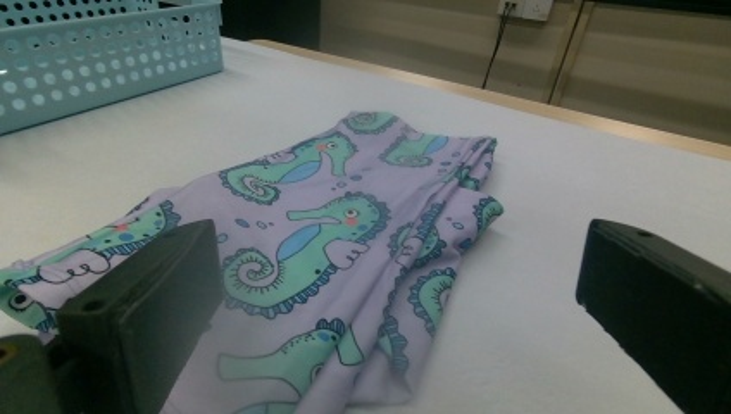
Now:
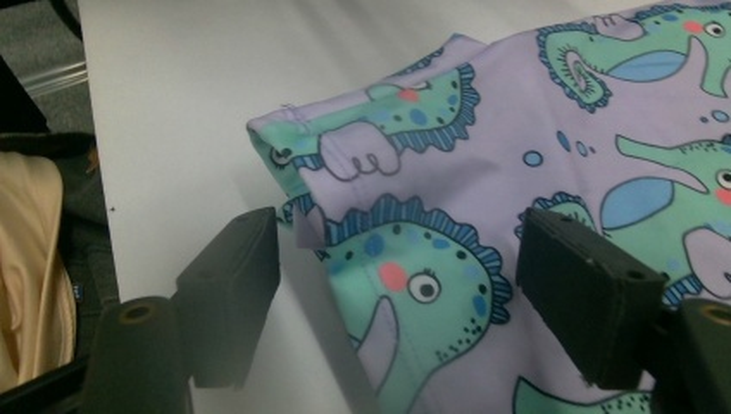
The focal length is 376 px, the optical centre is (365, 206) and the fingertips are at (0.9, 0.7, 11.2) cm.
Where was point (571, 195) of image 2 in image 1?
[247, 248]
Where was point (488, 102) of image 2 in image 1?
[186, 217]
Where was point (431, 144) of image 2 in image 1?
[137, 248]
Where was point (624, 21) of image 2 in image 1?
[286, 153]
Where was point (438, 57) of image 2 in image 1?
[146, 203]
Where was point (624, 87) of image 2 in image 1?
[289, 186]
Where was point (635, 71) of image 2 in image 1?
[294, 176]
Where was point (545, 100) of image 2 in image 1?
[229, 206]
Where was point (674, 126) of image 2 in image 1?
[320, 196]
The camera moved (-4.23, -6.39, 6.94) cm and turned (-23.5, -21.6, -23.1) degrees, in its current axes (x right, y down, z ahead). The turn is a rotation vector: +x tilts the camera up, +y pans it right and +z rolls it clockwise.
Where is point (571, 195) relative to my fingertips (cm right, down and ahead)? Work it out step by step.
Match in image 1: (247, 248)
Lens distortion: small
Corrected for the turn = (247, 248) rotated by (23.5, 21.6, 23.1) degrees = (413, 72)
Parallax in x = 413 − 571 = -158 px
Pixels from centre = 413 − 365 = 48 px
Depth = (focal length × move right − pixels from centre × move ahead) / parallax = (376 × (-4.23) − 48 × 6.94) / (-158) = (-1590.48 − 333.12) / (-158) = -1923.6 / (-158) = 12.2 cm
Right of the camera = (x − centre x) × depth / focal length = (571 − 365) × 12.2 / 376 = 6.7 cm
Down from the camera = (y − centre y) × depth / focal length = (195 − 206) × 12.2 / 376 = -0.4 cm
Offset = (right, down, depth) − fingertips = (6.7, -0.4, 12.2) − (0.9, 0.7, 11.2) = (5.8, -1.1, 1.0) cm
Between the fingers? no
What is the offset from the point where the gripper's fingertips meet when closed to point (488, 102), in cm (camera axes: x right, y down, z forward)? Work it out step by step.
Match in image 1: (186, 217)
Lens distortion: small
Corrected for the turn = (186, 217) rotated by (23.5, 21.6, 23.1) degrees = (370, 19)
Parallax in x = 370 − 488 = -118 px
Pixels from centre = 370 − 365 = 5 px
Depth = (focal length × move right − pixels from centre × move ahead) / parallax = (376 × (-4.23) − 5 × 6.94) / (-118) = (-1590.48 − 34.7) / (-118) = -1625.18 / (-118) = 13.8 cm
Right of the camera = (x − centre x) × depth / focal length = (488 − 365) × 13.8 / 376 = 4.5 cm
Down from the camera = (y − centre y) × depth / focal length = (102 − 206) × 13.8 / 376 = -3.8 cm
Offset = (right, down, depth) − fingertips = (4.5, -3.8, 13.8) − (0.9, 0.7, 11.2) = (3.6, -4.5, 2.6) cm
Between the fingers? no
